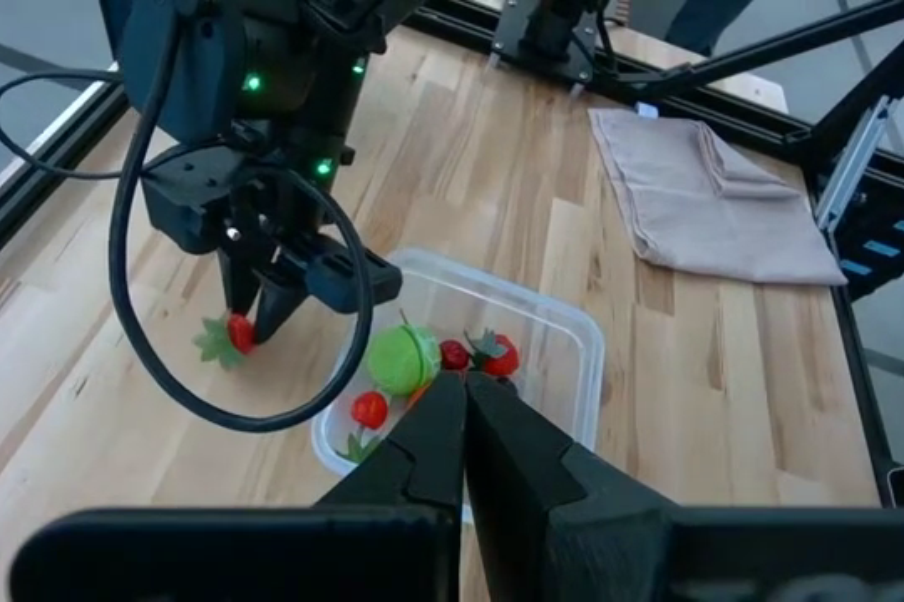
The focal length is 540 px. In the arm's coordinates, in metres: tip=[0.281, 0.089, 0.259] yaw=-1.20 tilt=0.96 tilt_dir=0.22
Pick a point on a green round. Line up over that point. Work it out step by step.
Green round: at (404, 355)
Where the gripper would land: (350, 580)
Gap right in the picture ~ 0.025 m
Gap up in the picture ~ 0.144 m
Picture right, in the arm's axes = (cos(yaw), sin(yaw)) = (cos(-1.20), sin(-1.20)) = (0.362, -0.932)
Picture up, in the arm's axes = (-sin(yaw), cos(yaw)) = (0.932, 0.362)
Move = gap right * picture right + gap up * picture up = 0.025 * (0.362, -0.932) + 0.144 * (0.932, 0.362) = (0.143, 0.029) m
Goal = tip + move = (0.281, 0.089) + (0.143, 0.029) = (0.424, 0.118) m
Distance to move = sqrt(0.143**2 + 0.029**2) = 0.146 m
Lined up before moving (within 0.02 m)? 0.146 >= 0.02, so no
